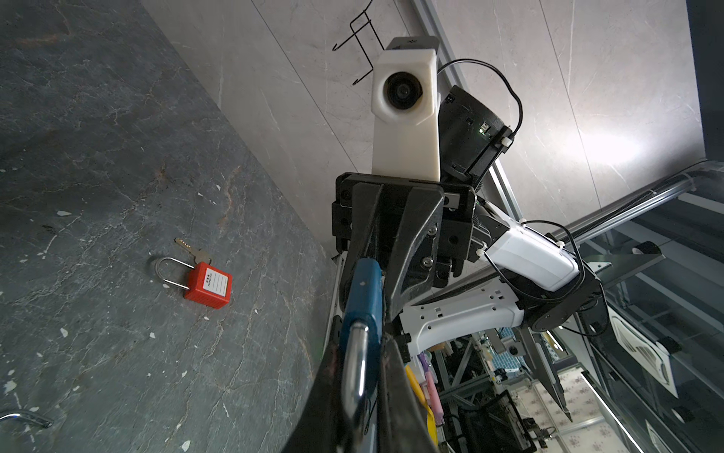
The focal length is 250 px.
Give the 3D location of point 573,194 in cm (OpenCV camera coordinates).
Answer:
(56.4, -4.9, 67.3)

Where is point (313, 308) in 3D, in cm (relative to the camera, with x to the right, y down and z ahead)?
(-9.7, 17.5, 50.6)

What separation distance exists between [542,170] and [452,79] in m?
0.328

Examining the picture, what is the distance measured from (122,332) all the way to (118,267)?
0.195ft

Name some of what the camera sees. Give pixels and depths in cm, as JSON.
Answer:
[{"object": "brass key", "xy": [187, 248], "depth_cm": 32.4}, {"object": "steel shackle", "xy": [355, 365], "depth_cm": 7.2}]

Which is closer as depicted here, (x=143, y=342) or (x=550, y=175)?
(x=143, y=342)

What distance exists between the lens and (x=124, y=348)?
222 mm

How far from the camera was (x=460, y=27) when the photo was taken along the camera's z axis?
0.545 metres

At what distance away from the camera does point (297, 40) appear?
563 mm

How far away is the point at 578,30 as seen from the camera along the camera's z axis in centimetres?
54.3

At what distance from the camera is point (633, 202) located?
0.658 m

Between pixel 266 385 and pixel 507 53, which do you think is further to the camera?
pixel 507 53

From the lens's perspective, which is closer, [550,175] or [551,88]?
[551,88]

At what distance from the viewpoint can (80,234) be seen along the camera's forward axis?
23.4 cm

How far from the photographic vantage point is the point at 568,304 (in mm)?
375

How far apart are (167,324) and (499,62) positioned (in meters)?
0.728

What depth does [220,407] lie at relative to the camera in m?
0.267

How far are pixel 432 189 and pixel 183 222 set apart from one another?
335 millimetres
